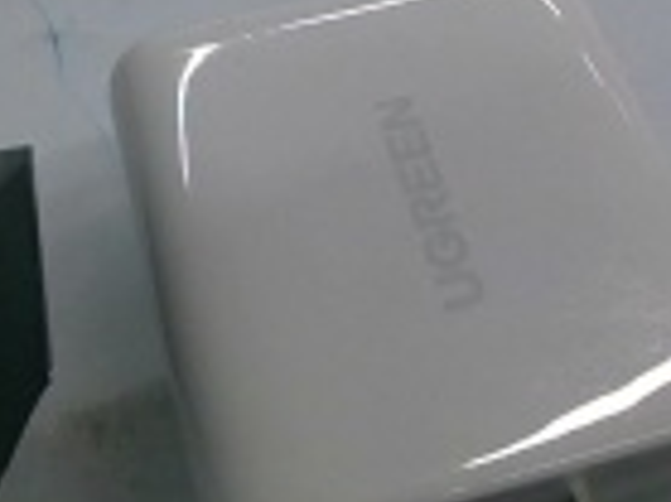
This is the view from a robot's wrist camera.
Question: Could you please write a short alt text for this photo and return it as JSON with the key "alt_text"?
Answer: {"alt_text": "Close-up of a glossy, light-coloured device with rounded corners and grey lettering on its surface."}

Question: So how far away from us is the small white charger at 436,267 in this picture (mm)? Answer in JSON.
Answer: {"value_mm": 90}

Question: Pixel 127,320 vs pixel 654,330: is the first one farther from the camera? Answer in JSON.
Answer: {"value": true}

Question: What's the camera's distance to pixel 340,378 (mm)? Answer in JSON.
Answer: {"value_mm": 86}

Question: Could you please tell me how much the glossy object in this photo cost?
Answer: I'm sorry, but the photo doesn't show what it cost, so I can't tell.

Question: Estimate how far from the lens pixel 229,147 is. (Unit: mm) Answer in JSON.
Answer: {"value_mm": 96}

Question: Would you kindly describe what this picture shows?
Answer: The picture shows a blurry close-up of a glossy white or light grey device with rounded corners and the word "UGREEN" on it, resting on a pale surface with a dark object at the left edge.

